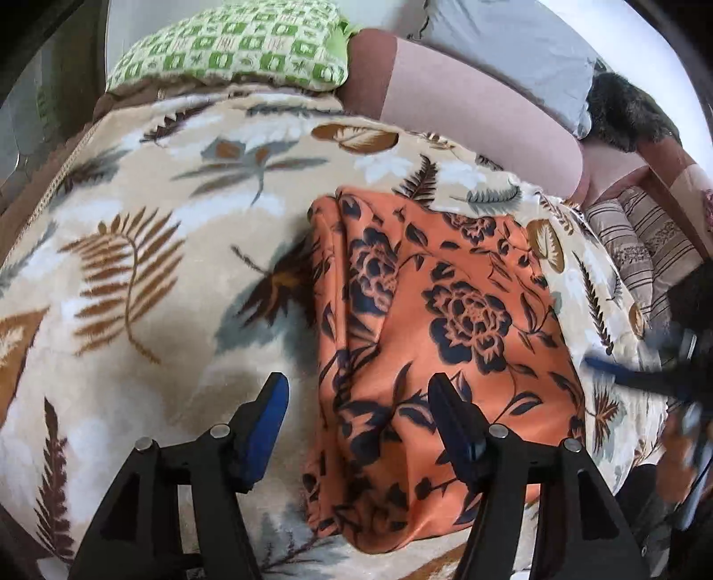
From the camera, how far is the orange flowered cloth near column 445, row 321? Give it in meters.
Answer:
Roughly 0.152 m.
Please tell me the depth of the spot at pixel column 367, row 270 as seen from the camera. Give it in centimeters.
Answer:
Roughly 15.5 cm from the viewpoint.
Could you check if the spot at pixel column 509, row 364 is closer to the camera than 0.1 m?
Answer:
No
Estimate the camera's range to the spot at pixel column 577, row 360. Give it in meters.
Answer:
0.255 m or so.
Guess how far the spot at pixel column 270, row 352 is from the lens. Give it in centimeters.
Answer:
It's roughly 16.8 cm from the lens.
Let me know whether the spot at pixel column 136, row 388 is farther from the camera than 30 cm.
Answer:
No
